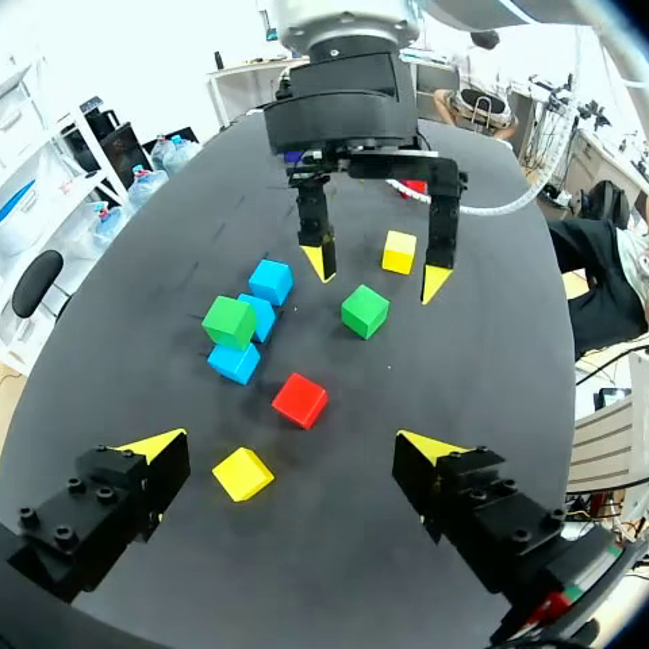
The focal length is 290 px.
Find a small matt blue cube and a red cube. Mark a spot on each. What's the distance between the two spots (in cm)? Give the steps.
Small matt blue cube: at (269, 283), depth ≈ 26.0 cm
Red cube: at (299, 399), depth ≈ 20.5 cm
Gap in the image plane ≈ 9.8 cm
Depth gap = 26.0 - 20.5 = 5.5 cm
Distance = √(gap in the image plane² + depth gap²) = √(9.8² + 5.5²) = 11.2 cm
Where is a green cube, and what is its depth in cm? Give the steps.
Location: (365, 307)
Edges: (349, 296), (380, 324)
Span in the image = √((380 - 349)² + (324 - 296)²) = 42 px
Actual span ≈ 3.6 cm
Distance from the camera = focal length × actual span / span in the image = 290 × 3.6 / 42 = 24.9 cm
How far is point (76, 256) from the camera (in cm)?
125.5
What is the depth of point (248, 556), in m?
0.17
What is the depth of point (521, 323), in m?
0.23
